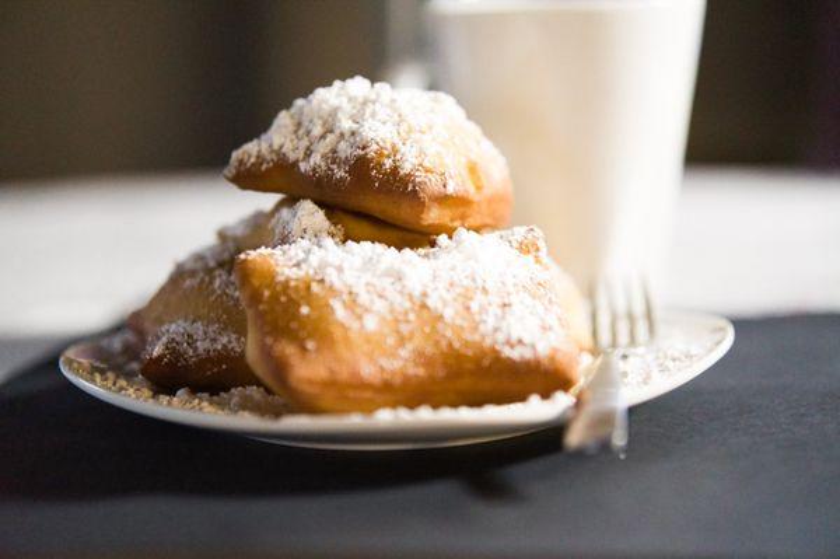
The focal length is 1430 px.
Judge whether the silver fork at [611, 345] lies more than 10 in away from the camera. Yes.
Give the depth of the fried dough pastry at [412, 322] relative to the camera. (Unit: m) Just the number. 0.330
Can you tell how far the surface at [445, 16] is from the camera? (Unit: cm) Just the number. 52.3
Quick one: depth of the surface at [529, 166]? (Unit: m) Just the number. 0.517
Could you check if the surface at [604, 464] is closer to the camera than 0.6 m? Yes.
